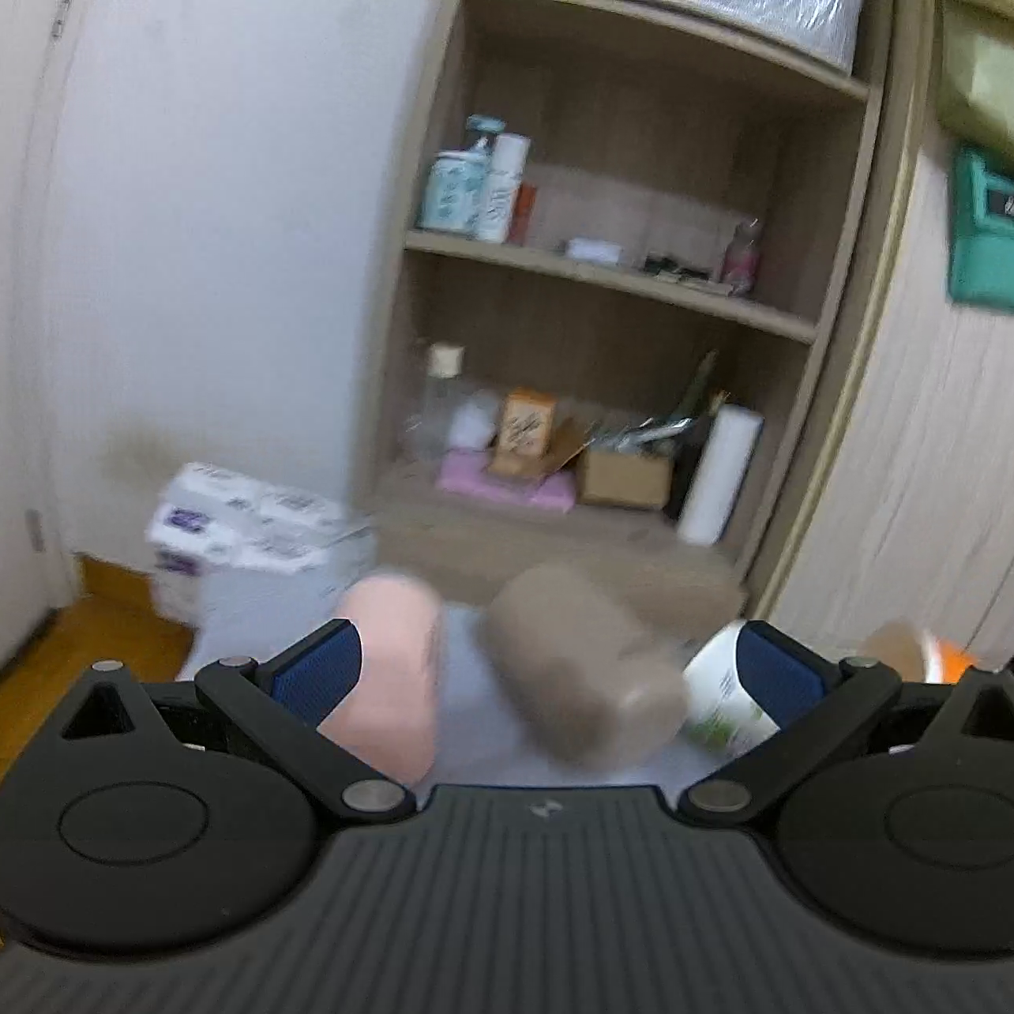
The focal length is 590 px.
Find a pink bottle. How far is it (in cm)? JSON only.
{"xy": [384, 722], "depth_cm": 22.2}
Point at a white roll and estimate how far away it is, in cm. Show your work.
Position in the image: (722, 468)
Opposite edges: (694, 544), (743, 407)
Size in the image = √((743 − 694)² + (544 − 407)²) = 145 px
Actual size ≈ 19.0 cm
Distance = focal length × actual size ÷ size in the image = 590 × 19.0 ÷ 145 = 77.3 cm
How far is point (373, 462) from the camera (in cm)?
66.9
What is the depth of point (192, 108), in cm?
74.2
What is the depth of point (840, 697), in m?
0.079
